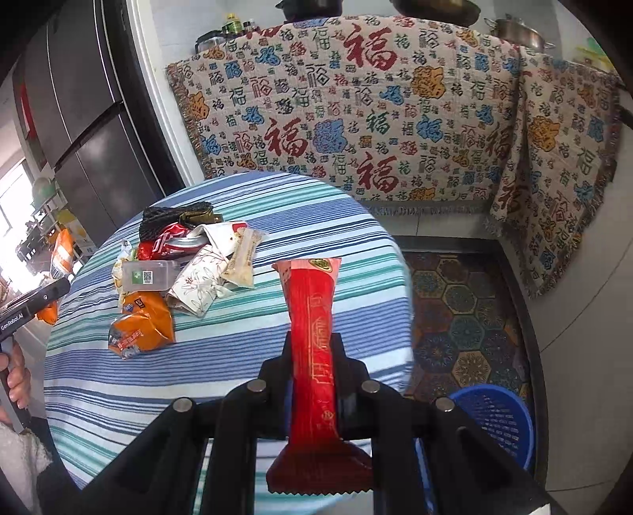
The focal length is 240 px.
Find the distance between the patterned mat at (455, 317) and the camera.

68.0 cm

Any idea how far the beige bar wrapper at (243, 260) is from the long red snack wrapper at (317, 345)?

19.4 cm

Tell me the distance between the camera and the beige bar wrapper at (243, 260).

27.2 cm

dist the orange packet at (144, 325) to the patterned mat at (455, 317)?

80.1 cm

which of the floral wrapper at (200, 283) and the long red snack wrapper at (317, 345) does the camera see from farther away

the floral wrapper

The patterned blanket at (376, 119) or the table at (222, 376), which one's closer?

the table

